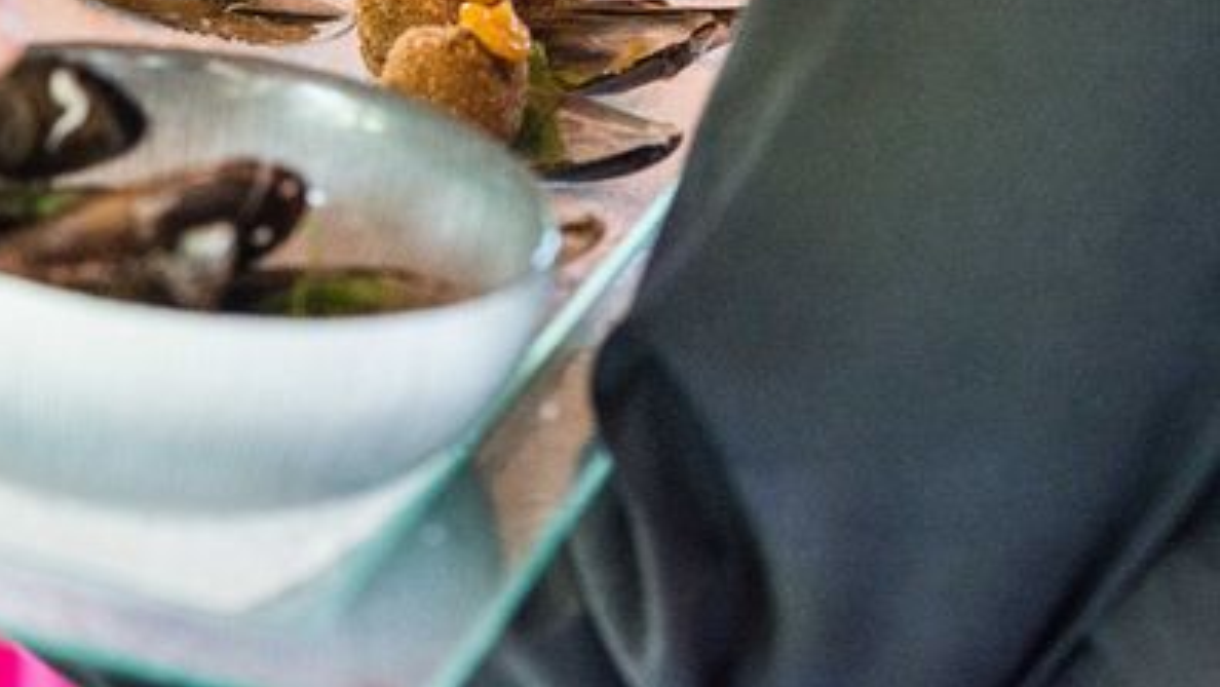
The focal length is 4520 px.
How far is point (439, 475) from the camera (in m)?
0.729
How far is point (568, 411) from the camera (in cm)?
77.4
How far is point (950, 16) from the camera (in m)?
0.748
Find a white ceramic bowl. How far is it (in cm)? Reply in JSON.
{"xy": [192, 365], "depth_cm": 68.7}
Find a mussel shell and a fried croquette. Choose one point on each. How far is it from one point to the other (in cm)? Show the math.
Mussel shell: at (155, 235), depth ~ 72.5 cm
Fried croquette: at (460, 78), depth ~ 87.5 cm
Offset in the image plane ~ 6.0 cm
Depth offset = 87.5 - 72.5 = 15.0 cm
Distance = sqrt(offset in the image plane**2 + depth offset**2) = sqrt(6.0**2 + 15.0**2) = 16.2 cm
